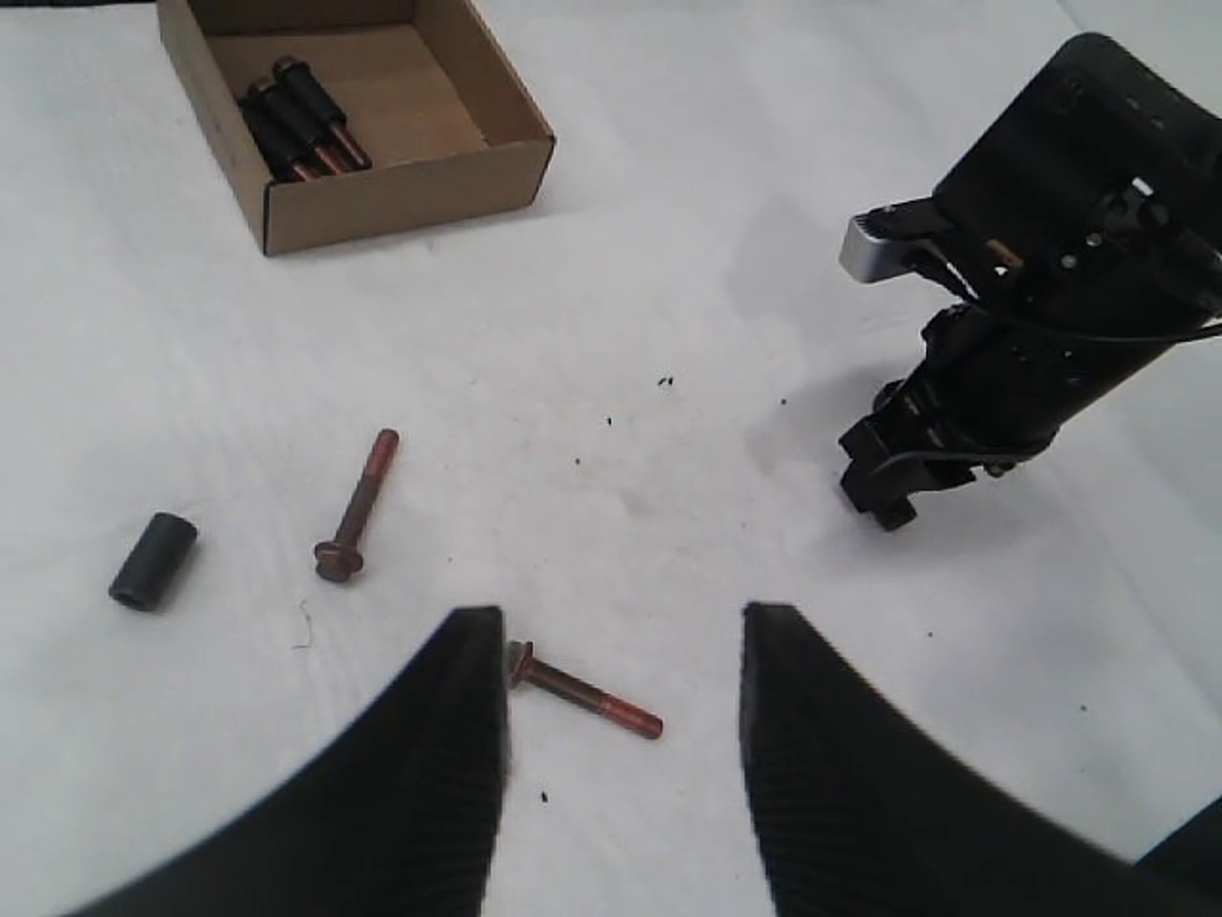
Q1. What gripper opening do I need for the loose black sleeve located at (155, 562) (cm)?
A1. 1.9

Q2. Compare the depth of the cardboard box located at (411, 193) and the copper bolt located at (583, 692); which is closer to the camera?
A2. copper bolt

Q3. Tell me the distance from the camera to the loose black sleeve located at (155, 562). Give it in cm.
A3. 35.3

